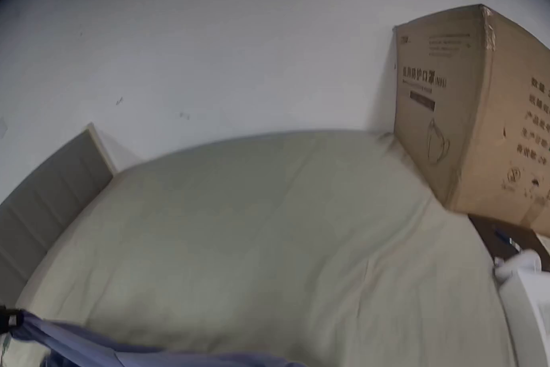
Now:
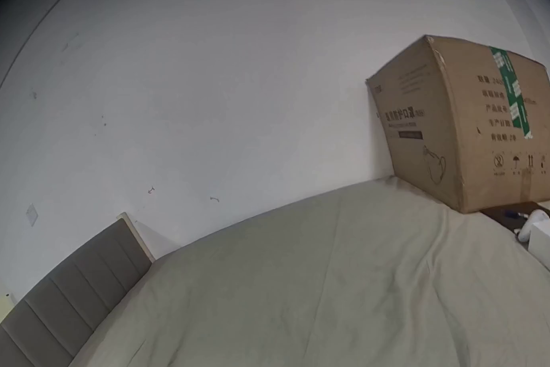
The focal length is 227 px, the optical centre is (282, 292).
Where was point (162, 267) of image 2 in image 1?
[119, 184]
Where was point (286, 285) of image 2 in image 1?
[210, 243]
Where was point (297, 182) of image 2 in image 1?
[279, 112]
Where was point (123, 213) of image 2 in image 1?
[89, 124]
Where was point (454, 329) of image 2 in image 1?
[354, 363]
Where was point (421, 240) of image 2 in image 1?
[377, 229]
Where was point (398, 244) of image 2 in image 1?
[348, 226]
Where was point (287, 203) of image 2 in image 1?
[263, 132]
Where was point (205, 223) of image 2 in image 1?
[173, 139]
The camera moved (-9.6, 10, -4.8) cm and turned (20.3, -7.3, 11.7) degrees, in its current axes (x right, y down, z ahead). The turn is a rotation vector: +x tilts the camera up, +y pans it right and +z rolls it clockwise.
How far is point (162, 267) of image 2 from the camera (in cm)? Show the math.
Same point in image 1: (119, 184)
Lens distortion: too large to triangulate
Estimated depth ≈ 106.8 cm
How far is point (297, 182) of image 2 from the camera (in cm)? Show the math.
Same point in image 1: (279, 112)
Lens distortion: too large to triangulate
Estimated depth ≈ 103.9 cm
